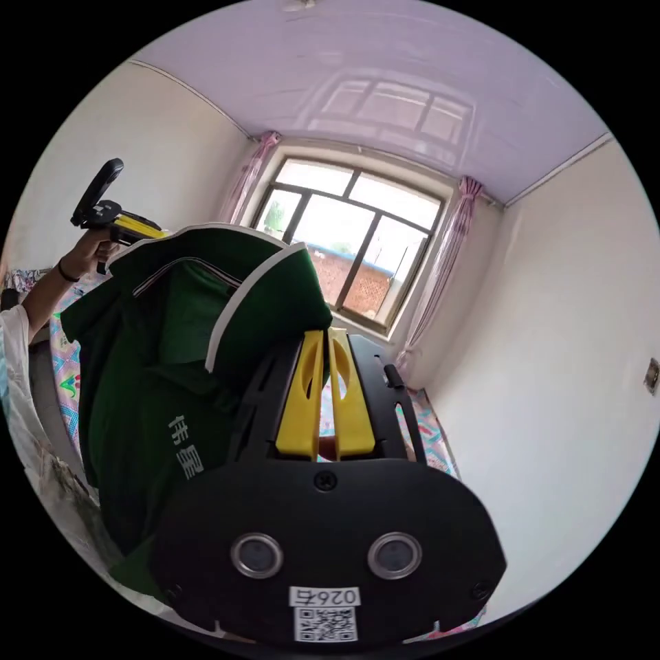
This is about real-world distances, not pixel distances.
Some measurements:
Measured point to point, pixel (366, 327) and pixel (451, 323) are 3.2 feet apart.
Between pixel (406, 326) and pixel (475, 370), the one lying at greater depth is pixel (406, 326).
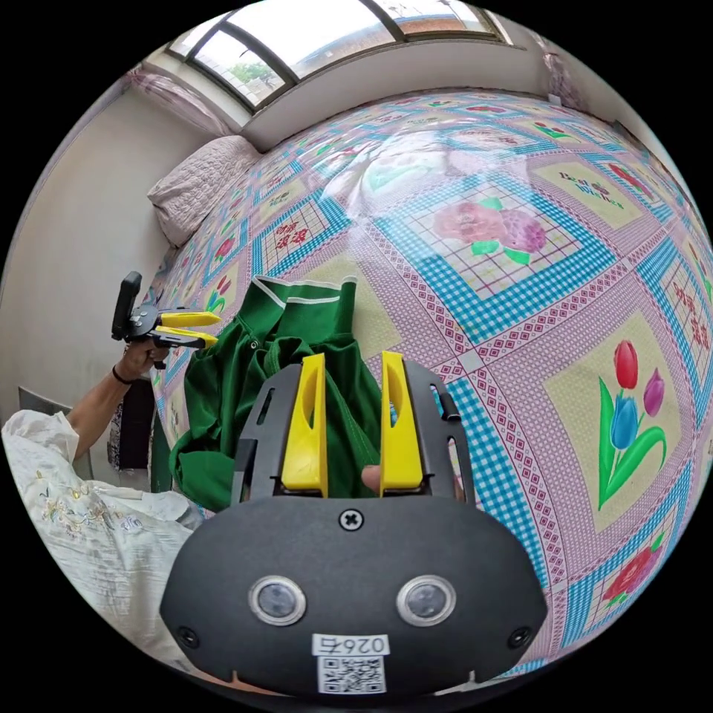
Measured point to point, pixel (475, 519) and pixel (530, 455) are 0.6 feet apart.
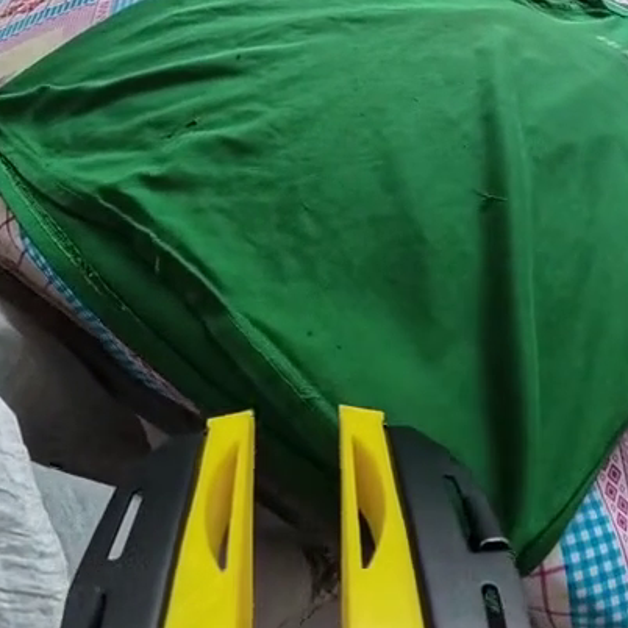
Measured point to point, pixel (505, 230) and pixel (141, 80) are 1.1 feet apart.
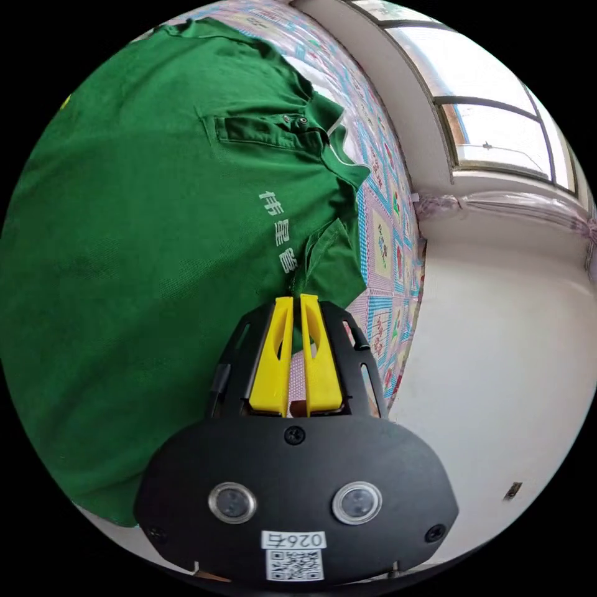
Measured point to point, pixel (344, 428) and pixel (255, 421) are 0.1 feet apart.
